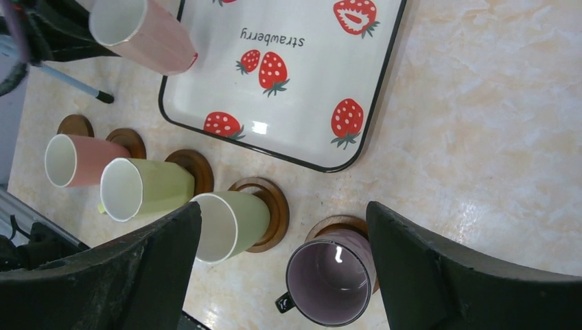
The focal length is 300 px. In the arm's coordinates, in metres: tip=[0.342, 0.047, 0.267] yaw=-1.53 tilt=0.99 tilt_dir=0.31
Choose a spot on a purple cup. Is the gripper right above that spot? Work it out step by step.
Purple cup: at (330, 266)
Going straight down, the gripper lands at: (361, 195)
Gap right in the picture ≈ -0.041 m
Gap up in the picture ≈ -0.092 m
Picture right, in the arm's axes = (cos(yaw), sin(yaw)) = (cos(-1.53), sin(-1.53)) = (0.041, -0.999)
Picture up, in the arm's axes = (-sin(yaw), cos(yaw)) = (0.999, 0.041)
Move = gap right × picture right + gap up × picture up = -0.041 × (0.041, -0.999) + (-0.092) × (0.999, 0.041) = (-0.094, 0.037) m
New position = tip + move = (0.342, 0.047) + (-0.094, 0.037) = (0.248, 0.084) m
Distance to move = √((-0.094)² + 0.037²) = 0.101 m
Lined up (within 0.02 m)? 0.101 ≥ 0.02, so no
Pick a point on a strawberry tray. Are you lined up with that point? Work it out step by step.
Strawberry tray: at (275, 92)
Going straight down, the gripper lands at: (361, 195)
Gap right in the picture ≈ -0.120 m
Gap up in the picture ≈ 0.147 m
Picture right, in the arm's axes = (cos(yaw), sin(yaw)) = (cos(-1.53), sin(-1.53)) = (0.041, -0.999)
Picture up, in the arm's axes = (-sin(yaw), cos(yaw)) = (0.999, 0.041)
Move = gap right × picture right + gap up × picture up = -0.120 × (0.041, -0.999) + 0.147 × (0.999, 0.041) = (0.142, 0.126) m
New position = tip + move = (0.342, 0.047) + (0.142, 0.126) = (0.484, 0.173) m
Distance to move = √(0.142² + 0.126²) = 0.190 m
Lined up (within 0.02 m)? 0.190 ≥ 0.02, so no
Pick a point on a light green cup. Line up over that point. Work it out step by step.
Light green cup: at (146, 185)
Going straight down, the gripper lands at: (361, 195)
Gap right in the picture ≈ -0.251 m
Gap up in the picture ≈ 0.011 m
Picture right, in the arm's axes = (cos(yaw), sin(yaw)) = (cos(-1.53), sin(-1.53)) = (0.041, -0.999)
Picture up, in the arm's axes = (-sin(yaw), cos(yaw)) = (0.999, 0.041)
Move = gap right × picture right + gap up × picture up = -0.251 × (0.041, -0.999) + 0.011 × (0.999, 0.041) = (0.001, 0.251) m
New position = tip + move = (0.342, 0.047) + (0.001, 0.251) = (0.343, 0.298) m
Distance to move = √(0.001² + 0.251²) = 0.251 m
Already lined up (within 0.02 m)? 0.251 ≥ 0.02, so no
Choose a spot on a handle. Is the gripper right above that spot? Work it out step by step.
Handle: at (285, 305)
Going straight down, the gripper lands at: (361, 195)
Gap right in the picture ≈ -0.074 m
Gap up in the picture ≈ -0.122 m
Picture right, in the arm's axes = (cos(yaw), sin(yaw)) = (cos(-1.53), sin(-1.53)) = (0.041, -0.999)
Picture up, in the arm's axes = (-sin(yaw), cos(yaw)) = (0.999, 0.041)
Move = gap right × picture right + gap up × picture up = -0.074 × (0.041, -0.999) + (-0.122) × (0.999, 0.041) = (-0.125, 0.069) m
New position = tip + move = (0.342, 0.047) + (-0.125, 0.069) = (0.217, 0.116) m
Distance to move = √((-0.125)² + 0.069²) = 0.143 m
Lined up (within 0.02 m)? 0.143 ≥ 0.02, so no
